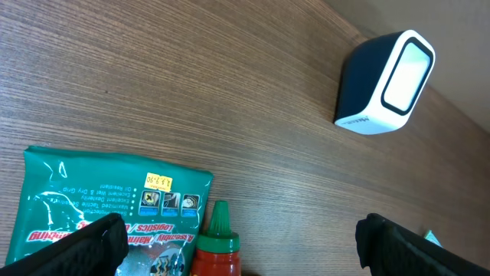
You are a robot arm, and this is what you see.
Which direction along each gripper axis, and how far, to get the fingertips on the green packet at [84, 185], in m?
Left 0.116m, down 0.037m, forward 0.075m

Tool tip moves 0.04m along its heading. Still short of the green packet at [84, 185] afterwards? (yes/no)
Yes

